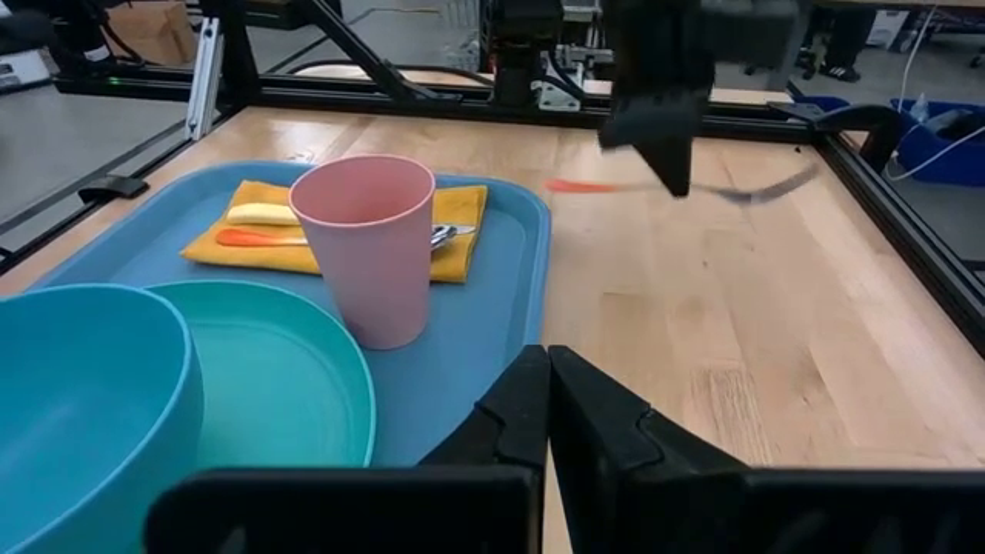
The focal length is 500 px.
How far must I translate sideways so my jaws align with the yellow napkin at (459, 202)? Report lengths in centimetres. Roughly is fine. left: 4 cm
Whether the pink cup at (360, 197) is to the gripper's right. no
How much further along its pointing direction must the tool tip go to reach the level of the yellow napkin at (459, 202)? Report lengths in centimetres. Roughly is fine. 35 cm
Tell me the along-axis distance from the gripper's tips to the pink cup at (360, 197). Report lengths in centimetres. Roughly is fine. 21 cm
